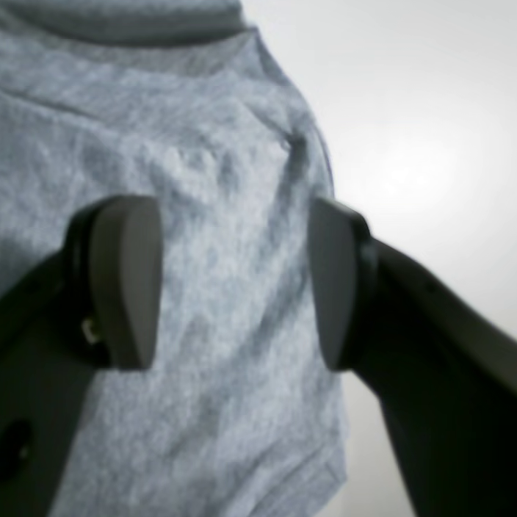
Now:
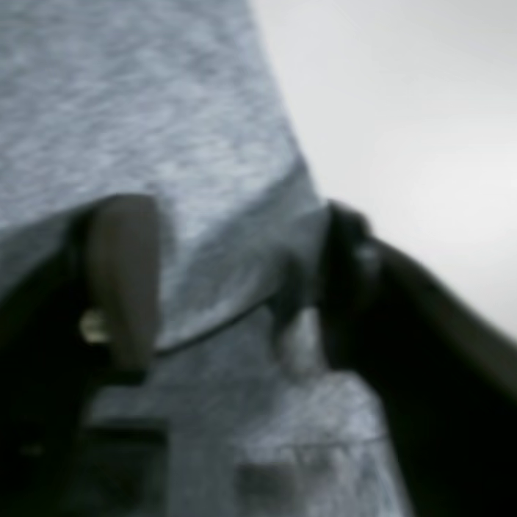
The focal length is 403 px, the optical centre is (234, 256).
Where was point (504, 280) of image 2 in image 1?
[330, 84]
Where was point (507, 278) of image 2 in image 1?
[332, 83]
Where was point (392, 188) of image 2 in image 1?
[268, 11]
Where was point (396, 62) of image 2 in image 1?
out of view
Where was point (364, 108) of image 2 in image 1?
out of view
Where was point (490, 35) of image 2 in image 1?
out of view
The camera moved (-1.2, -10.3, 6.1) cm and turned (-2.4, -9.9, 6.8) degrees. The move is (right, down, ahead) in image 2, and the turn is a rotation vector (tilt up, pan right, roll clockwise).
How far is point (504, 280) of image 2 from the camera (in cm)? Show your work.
Match in image 1: (330, 84)
Lens distortion: small
Without the rotation = (330, 84) rotated by (2.4, 9.9, -6.8) degrees = (386, 38)
Shift in y = 38 − 280 = -242 px
Pixels from centre = 38 − 256 = -218 px
Depth = (focal length × move down − pixels from centre × move ahead) / shift = (403 × (-10.3) − (-218) × 6.1) / (-242) = (-4150.9 − (-1329.8)) / (-242) = -2821.1 / (-242) = 11.7 cm
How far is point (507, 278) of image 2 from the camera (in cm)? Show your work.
Match in image 1: (332, 83)
Lens distortion: small
Without the rotation = (332, 83) rotated by (2.4, 9.9, -6.8) degrees = (388, 37)
Shift in y = 37 − 278 = -241 px
Pixels from centre = 37 − 256 = -219 px
Depth = (focal length × move down − pixels from centre × move ahead) / shift = (403 × (-10.3) − (-219) × 6.1) / (-241) = (-4150.9 − (-1335.9)) / (-241) = -2815 / (-241) = 11.7 cm
